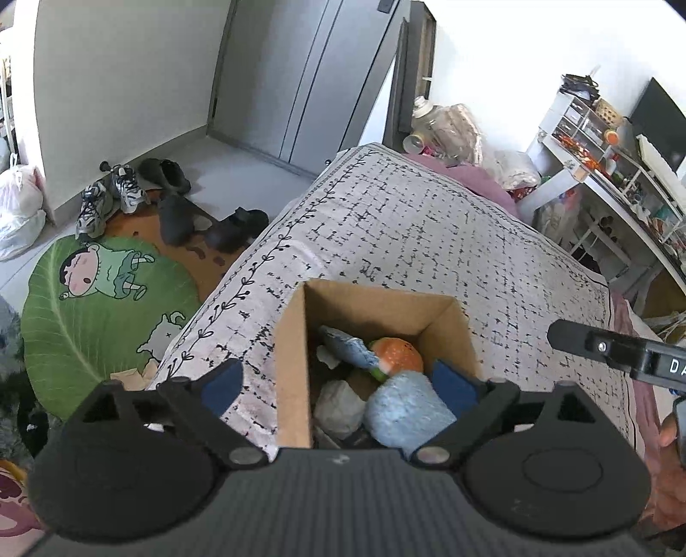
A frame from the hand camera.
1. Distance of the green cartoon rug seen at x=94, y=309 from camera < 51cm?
nope
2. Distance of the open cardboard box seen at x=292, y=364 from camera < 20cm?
nope
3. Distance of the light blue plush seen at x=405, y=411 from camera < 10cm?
nope
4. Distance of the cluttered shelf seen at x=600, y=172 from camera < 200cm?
yep
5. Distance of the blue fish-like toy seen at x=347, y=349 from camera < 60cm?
yep
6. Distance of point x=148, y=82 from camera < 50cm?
nope
